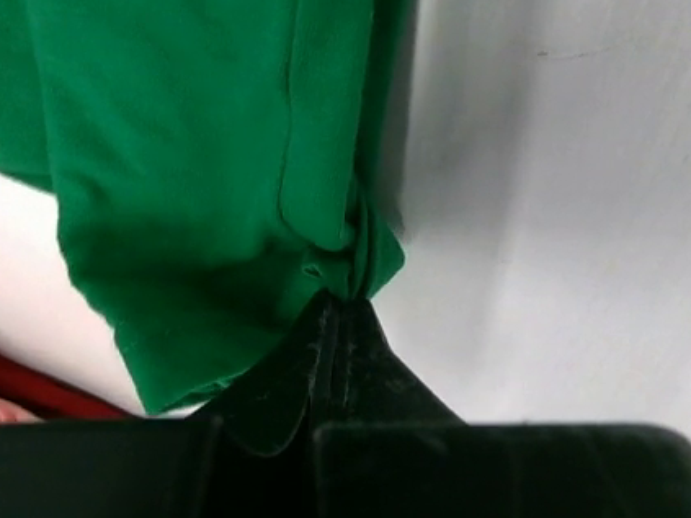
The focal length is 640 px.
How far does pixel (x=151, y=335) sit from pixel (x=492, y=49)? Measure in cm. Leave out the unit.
10.2
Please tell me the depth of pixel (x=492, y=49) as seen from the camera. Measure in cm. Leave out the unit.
11.8
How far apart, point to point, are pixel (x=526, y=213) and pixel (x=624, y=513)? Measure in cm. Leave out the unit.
11.8
